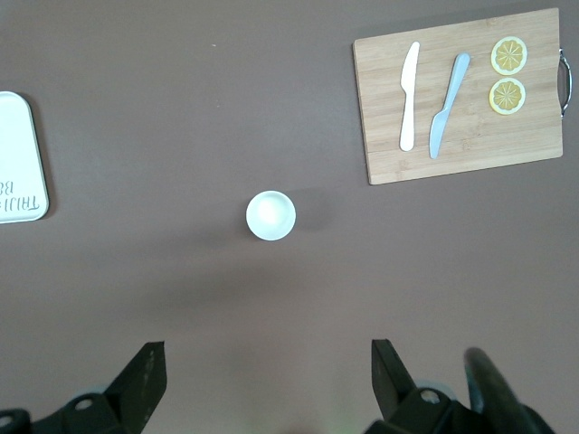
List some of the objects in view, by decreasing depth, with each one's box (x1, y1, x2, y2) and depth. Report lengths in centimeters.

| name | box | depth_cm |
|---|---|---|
| white tray | [0, 91, 49, 223] | 61.0 |
| wooden cutting board | [354, 8, 563, 184] | 58.5 |
| lemon slice | [489, 78, 526, 115] | 57.5 |
| white knife | [400, 42, 420, 151] | 56.8 |
| white cup | [246, 191, 296, 241] | 56.7 |
| lemon slice | [491, 36, 527, 75] | 56.6 |
| light blue knife | [430, 52, 470, 159] | 56.2 |

